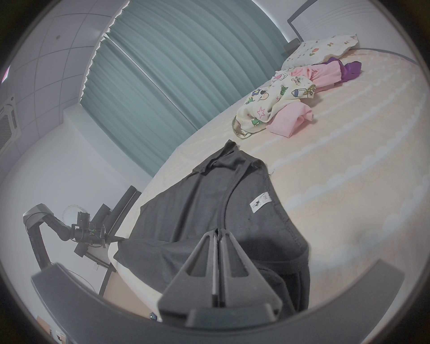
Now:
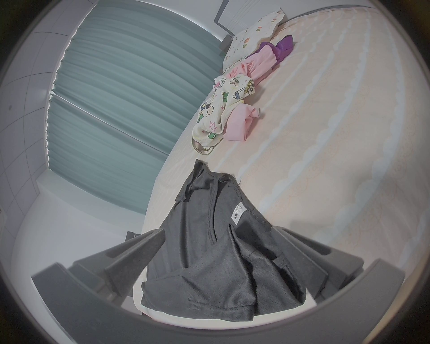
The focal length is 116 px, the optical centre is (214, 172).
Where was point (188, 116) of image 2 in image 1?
[231, 101]
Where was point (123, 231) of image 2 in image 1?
[127, 184]
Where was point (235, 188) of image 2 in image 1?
[265, 177]
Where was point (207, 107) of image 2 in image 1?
[261, 92]
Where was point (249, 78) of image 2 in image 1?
[312, 83]
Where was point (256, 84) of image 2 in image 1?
[315, 91]
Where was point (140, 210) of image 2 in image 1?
[150, 172]
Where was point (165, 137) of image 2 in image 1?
[201, 113]
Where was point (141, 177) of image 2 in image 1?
[163, 141]
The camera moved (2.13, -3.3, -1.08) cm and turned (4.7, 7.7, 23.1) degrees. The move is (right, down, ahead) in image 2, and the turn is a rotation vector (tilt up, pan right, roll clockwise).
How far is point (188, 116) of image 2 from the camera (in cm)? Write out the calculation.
Same point in image 1: (231, 101)
Lens distortion: too large to triangulate
Depth ~ 146.3 cm
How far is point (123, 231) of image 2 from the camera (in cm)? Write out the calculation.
Same point in image 1: (127, 184)
Lens distortion: too large to triangulate
Depth ~ 173.2 cm
